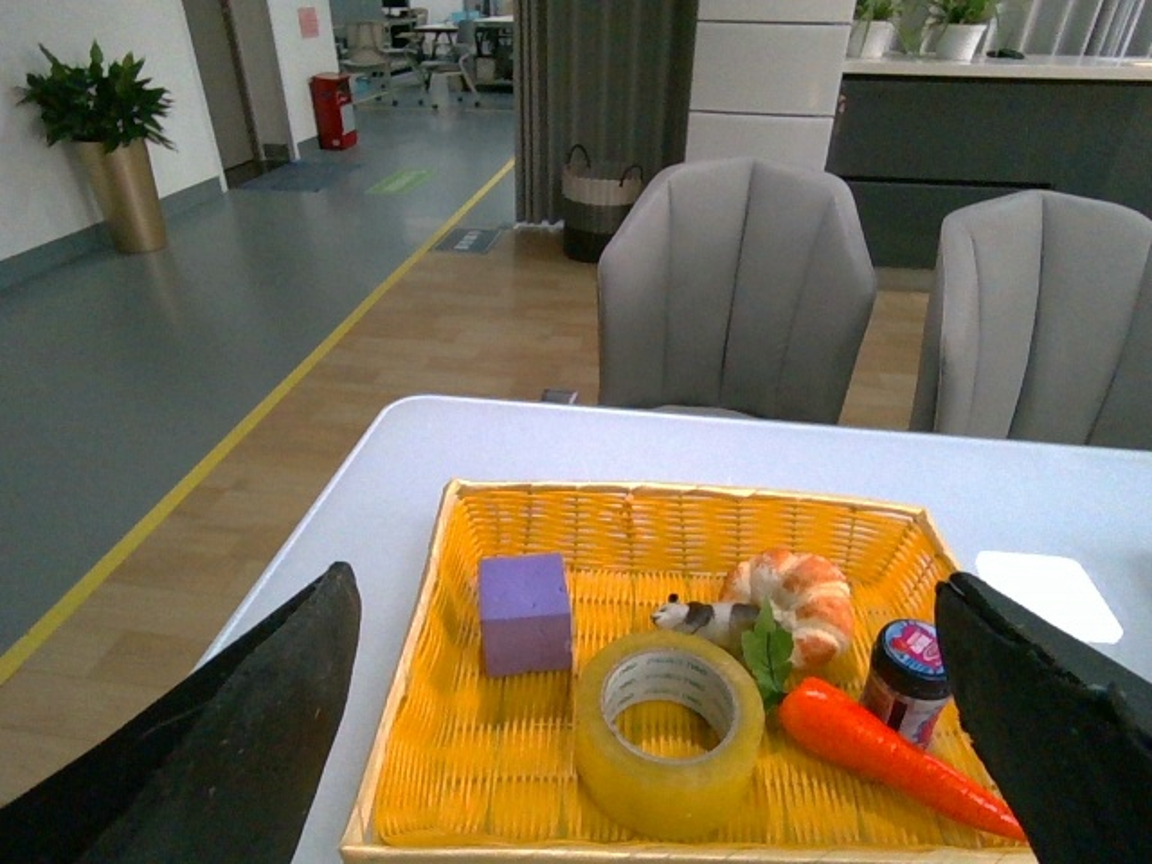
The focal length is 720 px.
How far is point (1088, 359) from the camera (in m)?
1.007
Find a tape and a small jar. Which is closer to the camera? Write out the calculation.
Tape: pixel (670, 731), depth ~ 46.1 cm
Small jar: pixel (906, 675), depth ~ 40.8 cm
Depths: 40.8 < 46.1
Answer: small jar
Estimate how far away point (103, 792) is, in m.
0.060
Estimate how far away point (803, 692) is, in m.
0.445
